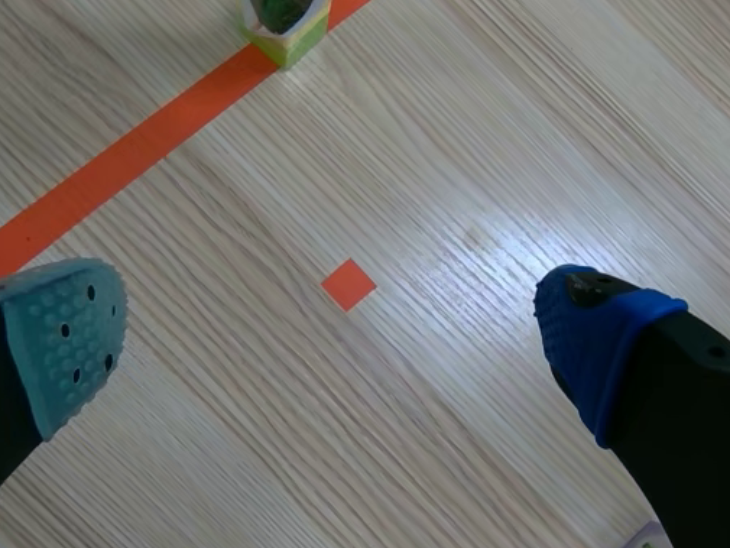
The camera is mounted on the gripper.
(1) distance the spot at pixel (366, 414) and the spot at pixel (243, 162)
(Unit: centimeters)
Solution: Estimated: 13.5 centimeters.
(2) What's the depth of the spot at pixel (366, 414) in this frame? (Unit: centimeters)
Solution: 26.6 centimeters or so.
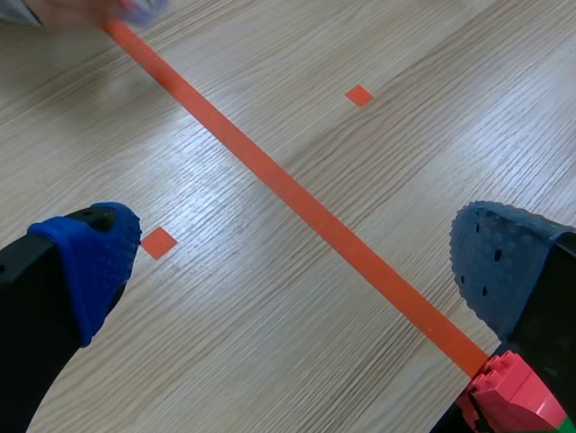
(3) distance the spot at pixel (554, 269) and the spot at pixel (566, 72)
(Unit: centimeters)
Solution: Estimated: 44.0 centimeters.
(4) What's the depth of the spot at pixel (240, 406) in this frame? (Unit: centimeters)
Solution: 28.1 centimeters or so.
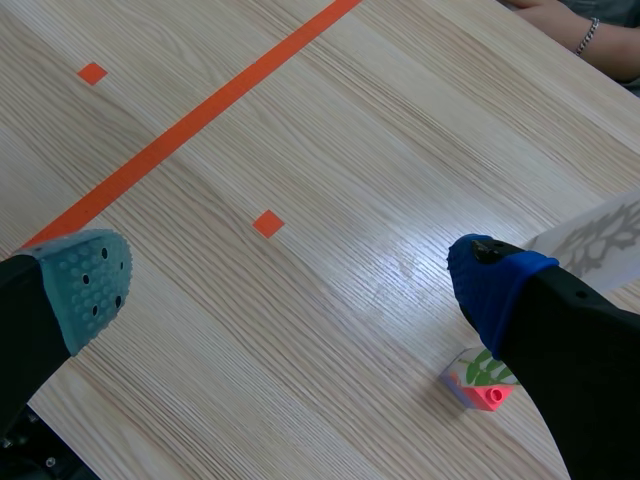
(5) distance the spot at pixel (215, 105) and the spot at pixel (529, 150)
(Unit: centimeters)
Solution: Estimated: 31.1 centimeters.
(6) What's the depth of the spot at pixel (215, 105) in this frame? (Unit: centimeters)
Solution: 36.1 centimeters or so.
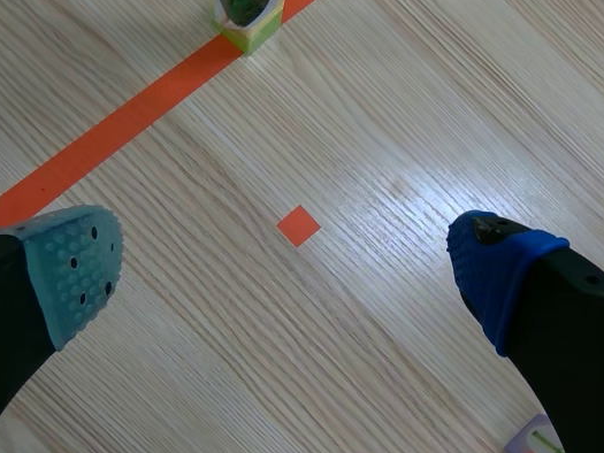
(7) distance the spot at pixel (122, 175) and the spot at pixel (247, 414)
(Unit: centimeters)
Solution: Estimated: 15.4 centimeters.
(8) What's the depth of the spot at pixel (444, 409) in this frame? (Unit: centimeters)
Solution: 27.0 centimeters or so.
